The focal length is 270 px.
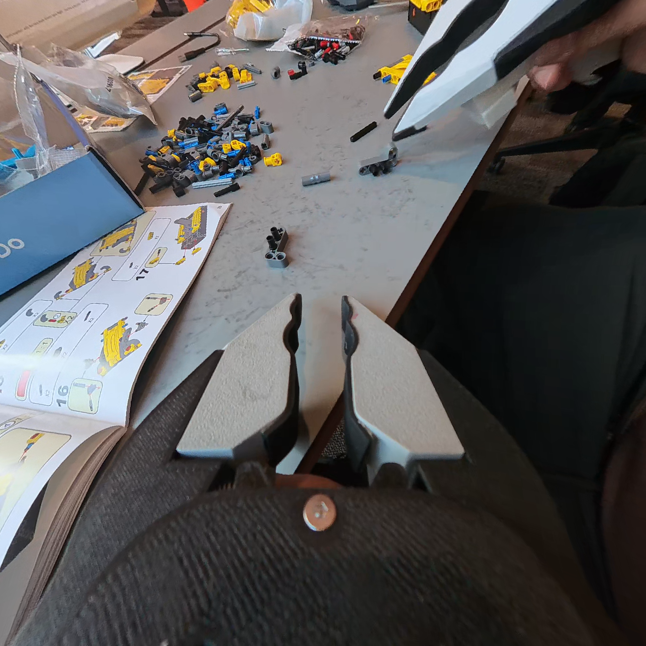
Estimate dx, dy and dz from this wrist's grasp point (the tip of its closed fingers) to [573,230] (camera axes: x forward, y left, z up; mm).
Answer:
(98, -231, 70)

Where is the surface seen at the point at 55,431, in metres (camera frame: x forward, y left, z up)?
(0.134, 0.132, -0.054)

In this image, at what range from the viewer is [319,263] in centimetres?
18.4

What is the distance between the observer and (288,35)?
363mm

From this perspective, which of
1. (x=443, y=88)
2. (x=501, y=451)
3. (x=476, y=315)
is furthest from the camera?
(x=476, y=315)

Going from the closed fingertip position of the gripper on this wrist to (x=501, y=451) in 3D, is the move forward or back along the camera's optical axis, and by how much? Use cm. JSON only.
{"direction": "back", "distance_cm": 8.8}

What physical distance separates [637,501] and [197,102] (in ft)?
1.826

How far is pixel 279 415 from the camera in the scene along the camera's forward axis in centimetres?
7.2

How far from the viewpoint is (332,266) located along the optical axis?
7.11 inches

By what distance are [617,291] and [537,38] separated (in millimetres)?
188

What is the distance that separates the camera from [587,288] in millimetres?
224

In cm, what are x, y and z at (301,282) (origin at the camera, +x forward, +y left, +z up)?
(17.8, 1.4, 2.6)

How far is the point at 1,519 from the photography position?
0.108m

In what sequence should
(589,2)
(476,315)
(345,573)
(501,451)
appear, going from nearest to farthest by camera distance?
1. (345,573)
2. (501,451)
3. (589,2)
4. (476,315)

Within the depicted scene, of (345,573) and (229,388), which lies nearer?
(345,573)

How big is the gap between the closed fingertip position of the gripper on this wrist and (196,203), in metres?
0.172

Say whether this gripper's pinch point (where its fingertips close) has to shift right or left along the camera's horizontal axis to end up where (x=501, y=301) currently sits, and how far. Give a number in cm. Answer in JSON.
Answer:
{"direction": "right", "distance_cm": 17.2}

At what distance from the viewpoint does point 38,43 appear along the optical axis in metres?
0.350

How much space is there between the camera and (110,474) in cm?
6.0

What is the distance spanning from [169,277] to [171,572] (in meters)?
0.191

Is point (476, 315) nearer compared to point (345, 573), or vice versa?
point (345, 573)

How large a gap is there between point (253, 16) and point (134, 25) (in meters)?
4.197

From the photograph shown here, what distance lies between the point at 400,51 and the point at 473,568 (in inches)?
18.33

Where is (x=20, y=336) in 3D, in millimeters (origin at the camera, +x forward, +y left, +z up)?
(181, 201, -9)

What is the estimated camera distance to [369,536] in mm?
47

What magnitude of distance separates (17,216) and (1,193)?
70mm

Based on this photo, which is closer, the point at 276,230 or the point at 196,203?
the point at 276,230
